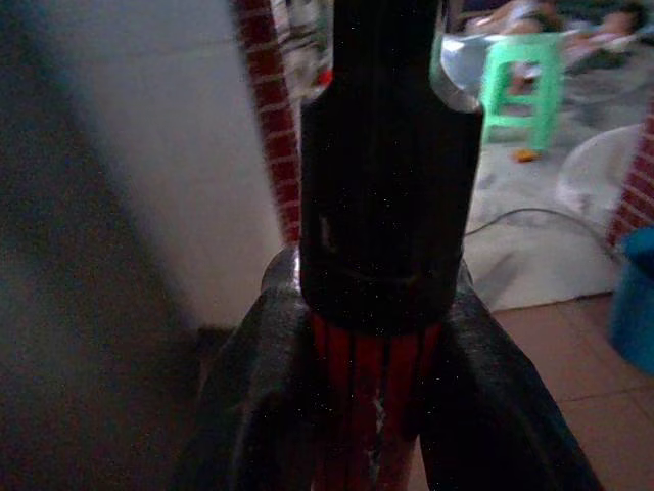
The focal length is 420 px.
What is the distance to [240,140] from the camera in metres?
0.791

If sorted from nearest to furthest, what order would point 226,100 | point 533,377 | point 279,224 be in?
point 533,377 → point 226,100 → point 279,224

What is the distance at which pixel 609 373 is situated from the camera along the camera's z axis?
91.0 cm

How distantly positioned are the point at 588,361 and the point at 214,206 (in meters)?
0.900

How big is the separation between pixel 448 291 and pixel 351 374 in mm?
19

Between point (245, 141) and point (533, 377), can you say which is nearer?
point (533, 377)

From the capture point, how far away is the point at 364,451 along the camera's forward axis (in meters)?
0.072

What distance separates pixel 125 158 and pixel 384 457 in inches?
34.05

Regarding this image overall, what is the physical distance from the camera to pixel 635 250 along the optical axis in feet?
2.993

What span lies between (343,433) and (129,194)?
895mm

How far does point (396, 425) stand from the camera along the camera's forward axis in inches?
2.67

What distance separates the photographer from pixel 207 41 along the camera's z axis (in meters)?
0.687

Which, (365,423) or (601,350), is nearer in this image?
(365,423)

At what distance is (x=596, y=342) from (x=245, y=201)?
34.24 inches

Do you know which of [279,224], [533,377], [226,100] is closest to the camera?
[533,377]

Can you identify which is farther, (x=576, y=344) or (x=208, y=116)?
(x=576, y=344)

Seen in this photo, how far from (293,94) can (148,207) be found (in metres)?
0.387

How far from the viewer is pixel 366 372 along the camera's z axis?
6.2 centimetres

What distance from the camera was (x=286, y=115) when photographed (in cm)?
75.6

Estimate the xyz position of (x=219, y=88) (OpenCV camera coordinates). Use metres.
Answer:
(-0.197, -0.278, 0.732)

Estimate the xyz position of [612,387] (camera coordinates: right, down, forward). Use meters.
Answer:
(0.603, 0.301, 0.887)

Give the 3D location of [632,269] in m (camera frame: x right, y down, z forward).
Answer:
(0.617, 0.048, 0.848)

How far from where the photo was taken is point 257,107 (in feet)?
2.467
